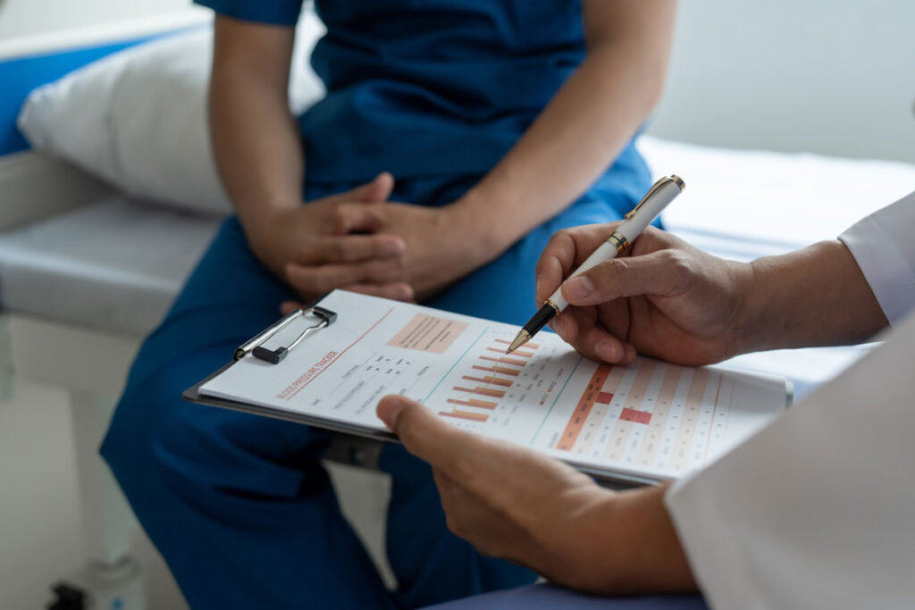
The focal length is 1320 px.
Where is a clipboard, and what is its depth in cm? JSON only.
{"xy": [351, 430], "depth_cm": 65.7}
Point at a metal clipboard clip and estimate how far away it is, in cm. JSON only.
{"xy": [279, 327], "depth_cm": 73.3}
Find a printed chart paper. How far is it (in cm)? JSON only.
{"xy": [506, 387], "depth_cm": 70.2}
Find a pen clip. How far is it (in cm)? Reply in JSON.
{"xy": [653, 190], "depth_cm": 76.8}
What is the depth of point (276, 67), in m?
1.092
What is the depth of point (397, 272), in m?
0.910
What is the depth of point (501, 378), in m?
0.711
